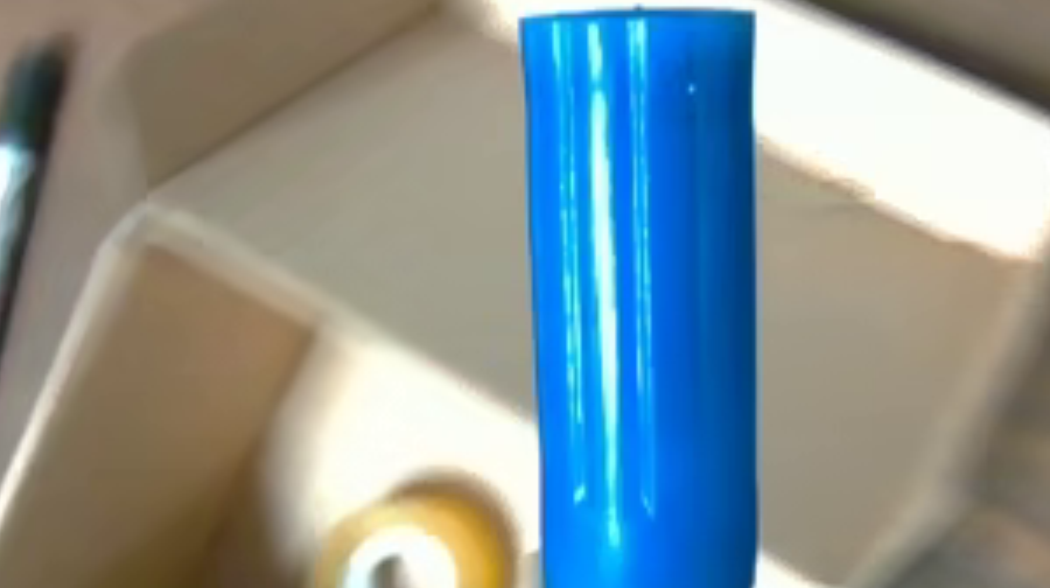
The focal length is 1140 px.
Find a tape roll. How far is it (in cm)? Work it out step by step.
Location: (414, 561)
Edge pixels: (313, 586), (512, 586)
Size in the image = 512 − 313 = 199 px
Real size ≈ 6.2 cm
Distance = focal length × real size / size in the image = 1140 × 6.2 / 199 = 35.5 cm
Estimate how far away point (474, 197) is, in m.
0.30
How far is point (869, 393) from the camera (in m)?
0.27
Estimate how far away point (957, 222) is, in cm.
32.2
